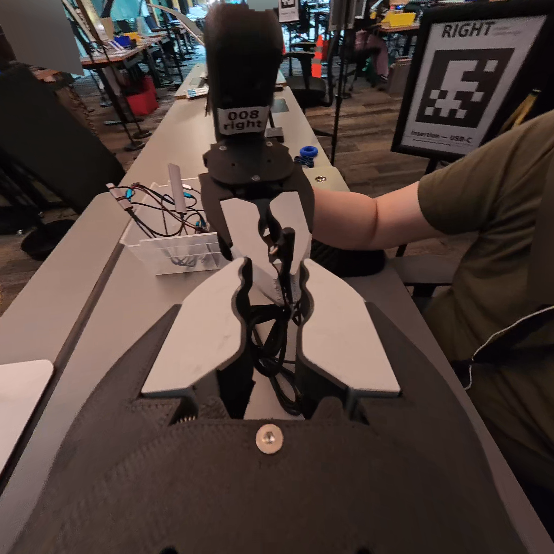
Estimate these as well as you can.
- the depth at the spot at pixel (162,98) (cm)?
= 431.4
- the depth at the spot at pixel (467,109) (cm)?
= 58.2
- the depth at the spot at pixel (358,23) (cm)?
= 318.3
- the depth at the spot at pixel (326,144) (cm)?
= 248.2
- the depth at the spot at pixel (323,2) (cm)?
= 454.0
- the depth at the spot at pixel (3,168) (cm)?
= 174.8
